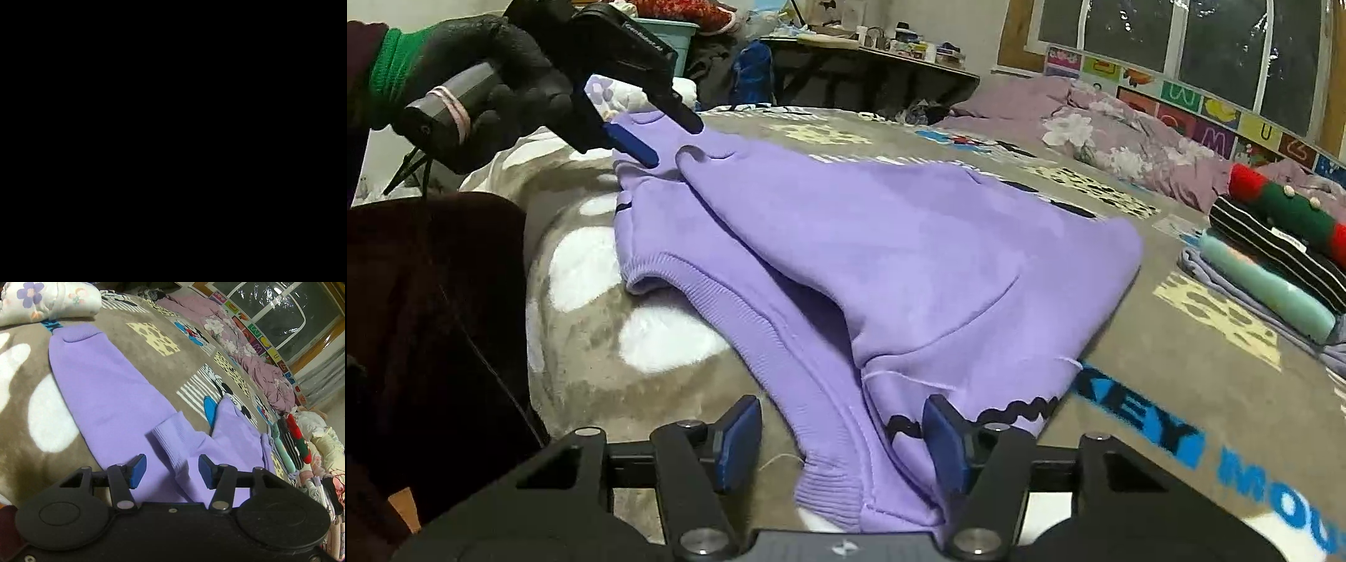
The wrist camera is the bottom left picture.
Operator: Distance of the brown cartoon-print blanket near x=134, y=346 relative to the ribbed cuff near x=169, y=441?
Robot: About 23.1cm
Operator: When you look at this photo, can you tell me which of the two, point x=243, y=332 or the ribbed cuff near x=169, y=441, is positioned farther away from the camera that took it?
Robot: Point x=243, y=332
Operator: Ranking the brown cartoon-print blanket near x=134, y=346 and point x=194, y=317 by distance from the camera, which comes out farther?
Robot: Point x=194, y=317
